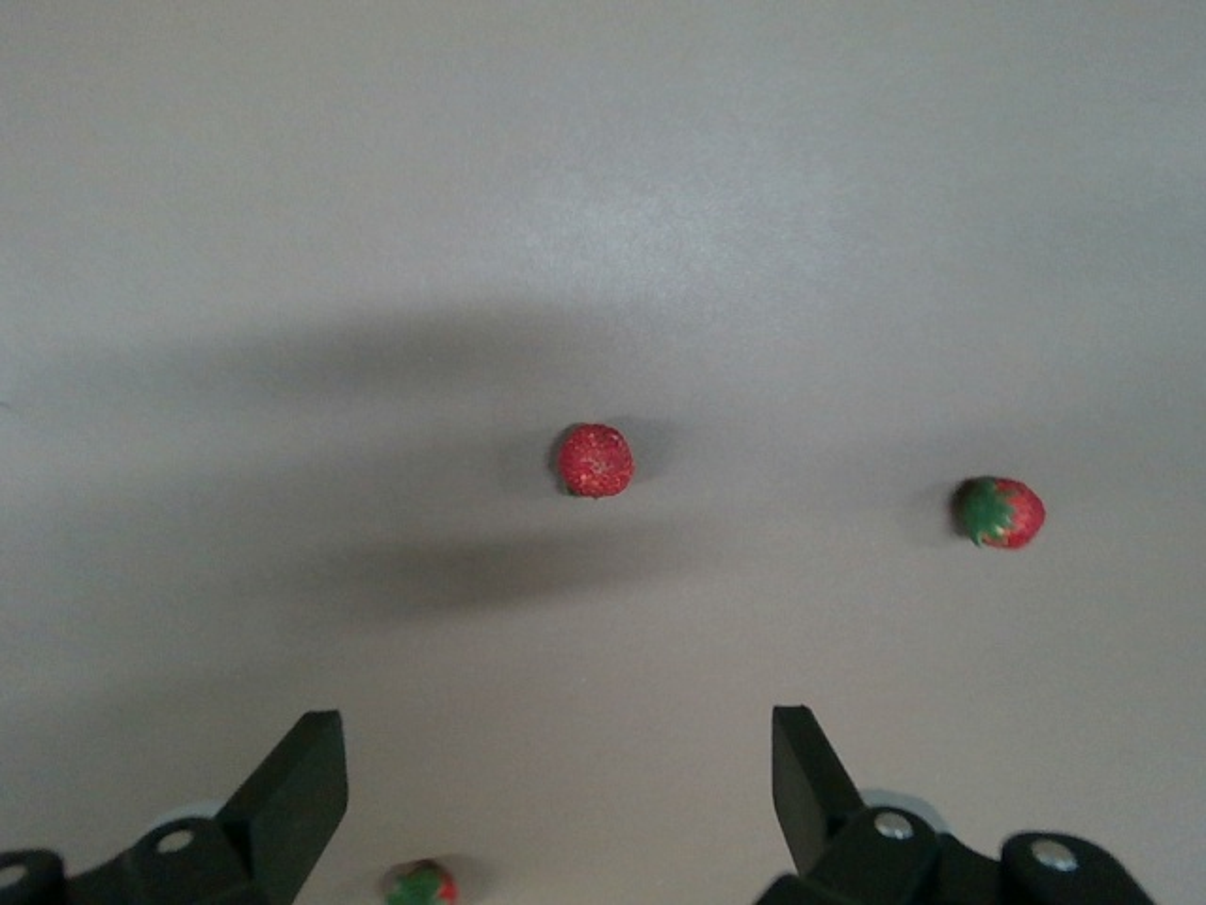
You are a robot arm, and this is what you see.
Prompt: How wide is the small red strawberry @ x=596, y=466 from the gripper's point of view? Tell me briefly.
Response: Edge to edge, the small red strawberry @ x=596, y=466 spans 31 millimetres.

